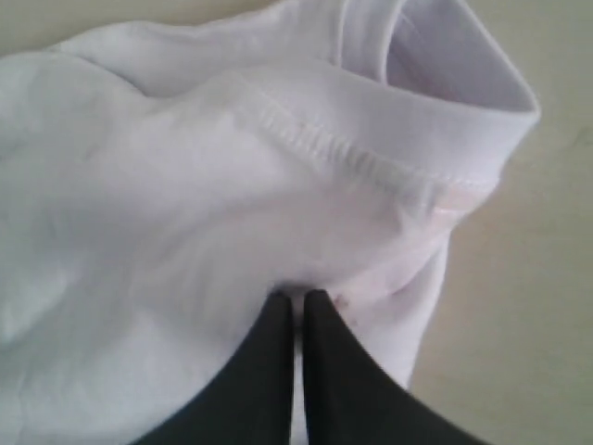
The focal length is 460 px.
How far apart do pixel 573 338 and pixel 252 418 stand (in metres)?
0.109

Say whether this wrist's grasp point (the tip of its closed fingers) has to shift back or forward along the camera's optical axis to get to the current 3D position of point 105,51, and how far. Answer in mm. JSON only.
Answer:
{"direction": "forward", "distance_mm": 68}

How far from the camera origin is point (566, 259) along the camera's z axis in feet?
0.432

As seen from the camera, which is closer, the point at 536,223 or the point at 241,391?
the point at 241,391

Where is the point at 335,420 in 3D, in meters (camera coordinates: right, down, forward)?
(0.006, 0.030, 0.065)

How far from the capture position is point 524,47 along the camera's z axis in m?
0.133

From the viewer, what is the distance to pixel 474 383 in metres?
0.145

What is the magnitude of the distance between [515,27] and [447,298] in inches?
3.31

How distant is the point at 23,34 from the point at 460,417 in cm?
27.2

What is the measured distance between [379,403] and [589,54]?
0.112 meters

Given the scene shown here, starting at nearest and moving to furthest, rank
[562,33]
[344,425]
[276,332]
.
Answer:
[344,425], [276,332], [562,33]

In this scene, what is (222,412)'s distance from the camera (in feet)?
0.220

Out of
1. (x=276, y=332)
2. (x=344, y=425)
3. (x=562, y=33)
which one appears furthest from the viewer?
(x=562, y=33)

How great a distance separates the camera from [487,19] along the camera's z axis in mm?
137

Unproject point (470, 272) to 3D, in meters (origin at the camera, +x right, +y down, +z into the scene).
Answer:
(0.055, 0.021, 0.144)

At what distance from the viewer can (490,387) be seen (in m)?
0.143

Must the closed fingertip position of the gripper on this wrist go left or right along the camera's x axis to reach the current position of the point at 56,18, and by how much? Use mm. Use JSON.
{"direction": "left", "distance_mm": 122}

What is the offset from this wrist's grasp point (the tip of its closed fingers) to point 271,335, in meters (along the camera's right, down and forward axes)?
(-0.006, -0.007, -0.027)

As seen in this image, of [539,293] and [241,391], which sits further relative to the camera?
[539,293]

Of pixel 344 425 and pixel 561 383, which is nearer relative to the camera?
pixel 344 425

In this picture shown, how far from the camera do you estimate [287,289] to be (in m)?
0.144

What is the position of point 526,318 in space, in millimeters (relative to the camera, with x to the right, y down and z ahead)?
(69, 34, 138)

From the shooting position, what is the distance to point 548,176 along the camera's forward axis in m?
0.132

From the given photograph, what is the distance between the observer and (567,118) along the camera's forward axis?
0.422ft

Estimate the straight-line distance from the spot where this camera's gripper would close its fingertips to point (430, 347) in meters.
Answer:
0.055

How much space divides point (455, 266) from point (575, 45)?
0.234 feet
